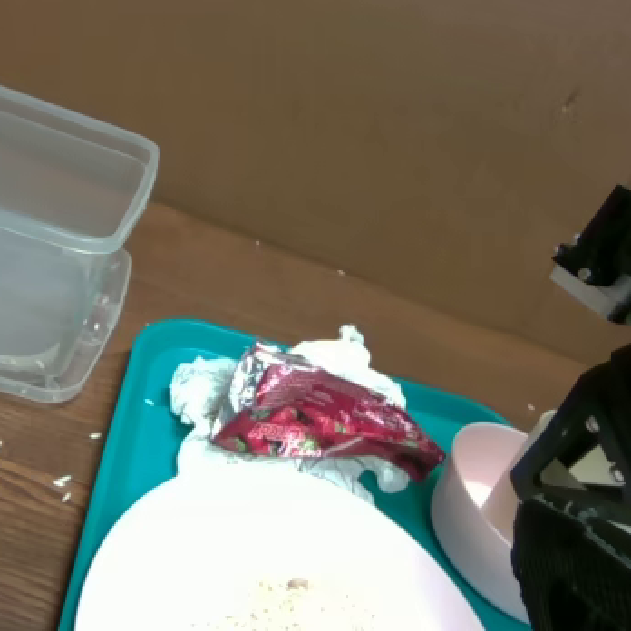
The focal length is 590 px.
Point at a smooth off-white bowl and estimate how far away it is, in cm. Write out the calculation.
Pixel: (485, 448)
Edges: (479, 423), (479, 592)
Span in the image = 592 - 423 = 169 px
True span ~ 9.8 cm
Depth = focal length * true span / span in the image = 590 * 9.8 / 169 = 34.2 cm
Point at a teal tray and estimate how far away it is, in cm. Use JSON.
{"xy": [147, 432], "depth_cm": 33.1}
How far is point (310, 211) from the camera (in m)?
0.603
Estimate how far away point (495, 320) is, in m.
0.643
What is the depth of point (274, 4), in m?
0.513
